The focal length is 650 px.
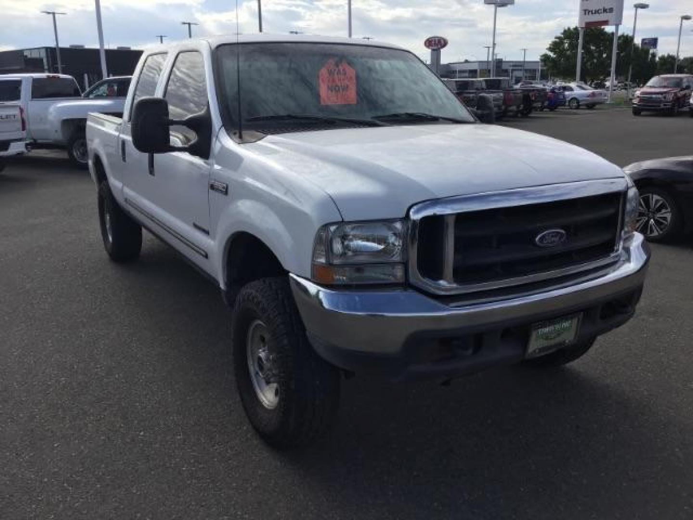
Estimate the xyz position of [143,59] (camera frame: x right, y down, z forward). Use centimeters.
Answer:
(-165, -163, 530)

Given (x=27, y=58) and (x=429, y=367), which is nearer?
(x=429, y=367)

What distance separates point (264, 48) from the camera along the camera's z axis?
3906mm

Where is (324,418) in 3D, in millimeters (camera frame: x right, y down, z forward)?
(-97, 700, 2879)

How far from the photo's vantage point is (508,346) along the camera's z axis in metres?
2.68

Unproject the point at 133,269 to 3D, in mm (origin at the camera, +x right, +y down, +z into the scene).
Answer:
(-2017, 89, 6180)

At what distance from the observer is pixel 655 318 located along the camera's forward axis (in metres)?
4.80

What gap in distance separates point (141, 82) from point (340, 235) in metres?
3.34

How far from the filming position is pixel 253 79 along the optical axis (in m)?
3.72

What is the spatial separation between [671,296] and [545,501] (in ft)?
10.4

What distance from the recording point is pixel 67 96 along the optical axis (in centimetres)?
1425

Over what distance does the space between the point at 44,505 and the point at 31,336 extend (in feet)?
6.91

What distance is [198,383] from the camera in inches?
151

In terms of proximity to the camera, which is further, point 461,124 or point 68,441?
point 461,124

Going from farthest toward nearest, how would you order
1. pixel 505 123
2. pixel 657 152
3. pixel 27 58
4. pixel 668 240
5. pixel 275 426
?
pixel 27 58 > pixel 505 123 > pixel 657 152 > pixel 668 240 > pixel 275 426

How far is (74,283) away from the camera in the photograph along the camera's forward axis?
5789 mm

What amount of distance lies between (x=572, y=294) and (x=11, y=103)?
12.3 m

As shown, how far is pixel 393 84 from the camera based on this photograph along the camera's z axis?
13.5 feet

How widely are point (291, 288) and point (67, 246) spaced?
17.1 feet

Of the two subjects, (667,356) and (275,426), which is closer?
(275,426)

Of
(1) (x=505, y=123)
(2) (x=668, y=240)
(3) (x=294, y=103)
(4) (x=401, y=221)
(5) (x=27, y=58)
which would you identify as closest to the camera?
(4) (x=401, y=221)

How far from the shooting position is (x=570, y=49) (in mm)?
69188

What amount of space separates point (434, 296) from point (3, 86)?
14.4 m
